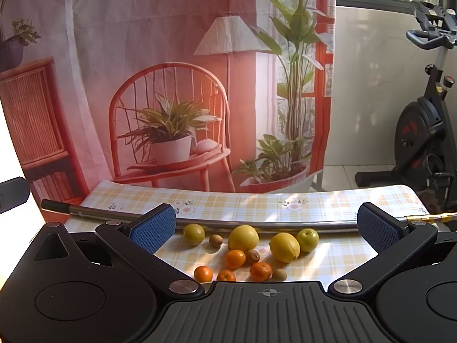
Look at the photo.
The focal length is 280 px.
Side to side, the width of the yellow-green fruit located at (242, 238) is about 2.3 inches.
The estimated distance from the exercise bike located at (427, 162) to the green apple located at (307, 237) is 24.5 inches.
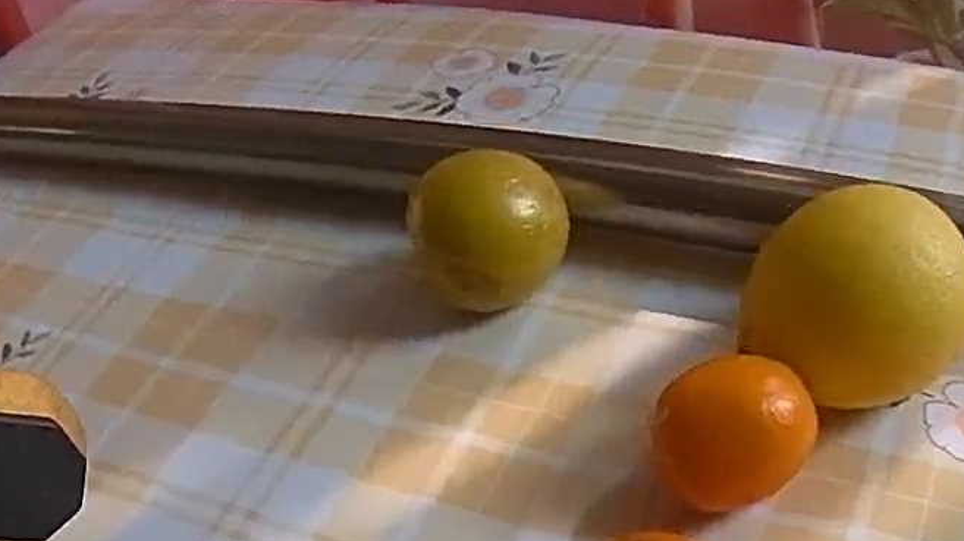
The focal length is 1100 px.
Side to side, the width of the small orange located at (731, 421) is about 1.5 inches.
